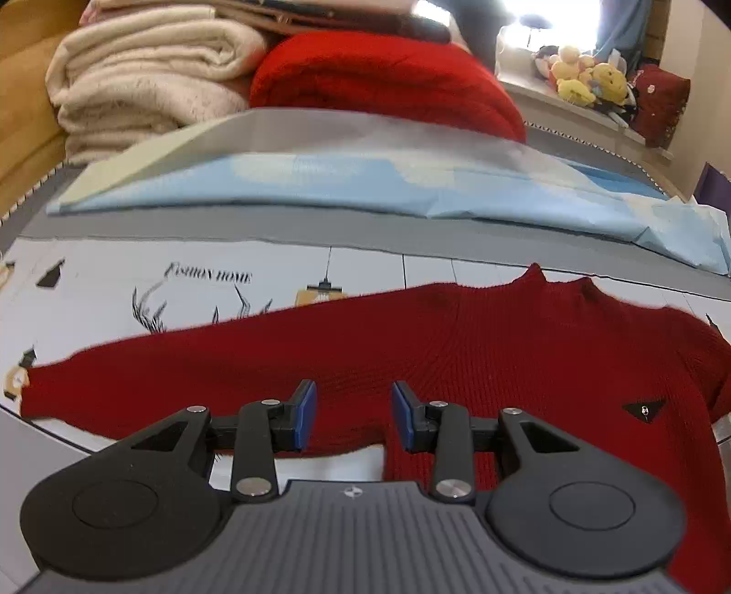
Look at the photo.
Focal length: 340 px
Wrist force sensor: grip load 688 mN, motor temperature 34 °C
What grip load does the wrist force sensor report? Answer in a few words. 688 mN
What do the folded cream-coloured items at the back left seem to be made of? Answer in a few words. Soft, thick fabric
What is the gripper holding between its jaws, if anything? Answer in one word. Nothing
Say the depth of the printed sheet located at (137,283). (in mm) The camera sees the printed sheet located at (137,283) at a depth of 372 mm.
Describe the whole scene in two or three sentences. A dark red long-sleeved garment is spread out on a bed with a white sheet printed with dark motifs. Behind it lie a light blue and white cloth and a pile of folded cream and red bedding, with some plush toys near a bright window. Two dark gripper mechanisms with blue-tipped jaws reach in from the bottom.
